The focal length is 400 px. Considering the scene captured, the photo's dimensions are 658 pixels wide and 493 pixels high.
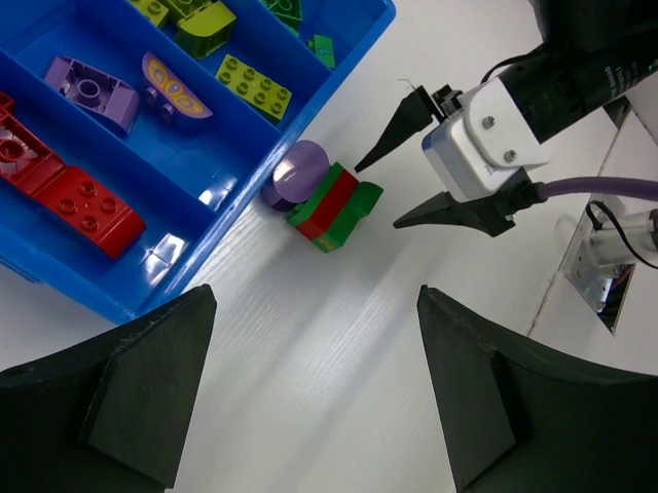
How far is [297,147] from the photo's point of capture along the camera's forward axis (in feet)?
1.14

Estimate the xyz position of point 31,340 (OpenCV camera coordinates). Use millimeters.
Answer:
(-196, 61, 259)

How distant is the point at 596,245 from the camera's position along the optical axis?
1.797ft

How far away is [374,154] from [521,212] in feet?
0.93

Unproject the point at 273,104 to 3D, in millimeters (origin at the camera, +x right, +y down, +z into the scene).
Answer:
(-50, -122, 344)

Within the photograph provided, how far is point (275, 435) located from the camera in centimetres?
31.9

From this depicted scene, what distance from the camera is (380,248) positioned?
402 millimetres

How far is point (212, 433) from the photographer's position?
0.30 m

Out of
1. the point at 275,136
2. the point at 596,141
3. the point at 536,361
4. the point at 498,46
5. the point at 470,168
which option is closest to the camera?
the point at 536,361

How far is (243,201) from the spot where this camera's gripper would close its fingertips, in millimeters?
127

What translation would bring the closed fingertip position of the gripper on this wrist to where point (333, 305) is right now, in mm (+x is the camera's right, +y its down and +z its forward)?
(7, 35, 216)

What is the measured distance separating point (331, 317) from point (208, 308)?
224 millimetres

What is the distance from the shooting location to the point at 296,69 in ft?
1.15

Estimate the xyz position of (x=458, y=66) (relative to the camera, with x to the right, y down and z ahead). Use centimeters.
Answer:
(16.1, -23.2, 51.5)

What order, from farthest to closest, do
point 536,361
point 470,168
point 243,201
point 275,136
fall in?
1. point 275,136
2. point 243,201
3. point 470,168
4. point 536,361

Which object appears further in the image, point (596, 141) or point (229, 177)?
point (596, 141)

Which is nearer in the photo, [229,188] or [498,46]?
[229,188]

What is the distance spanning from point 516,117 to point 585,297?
0.44 meters

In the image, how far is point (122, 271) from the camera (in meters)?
0.29

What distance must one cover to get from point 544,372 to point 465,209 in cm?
23.1

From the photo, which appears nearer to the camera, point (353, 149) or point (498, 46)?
point (353, 149)

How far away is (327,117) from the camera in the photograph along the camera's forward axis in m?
0.40

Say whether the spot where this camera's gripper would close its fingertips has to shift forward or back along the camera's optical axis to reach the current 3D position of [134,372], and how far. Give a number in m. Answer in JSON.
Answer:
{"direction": "back", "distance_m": 0.058}

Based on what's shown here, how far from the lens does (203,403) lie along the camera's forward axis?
0.30 metres

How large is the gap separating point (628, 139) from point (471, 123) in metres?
0.67

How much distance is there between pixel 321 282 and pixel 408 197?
0.466 ft

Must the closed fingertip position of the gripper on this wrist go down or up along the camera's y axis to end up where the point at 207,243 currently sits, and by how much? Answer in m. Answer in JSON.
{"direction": "up", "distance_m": 0.020}
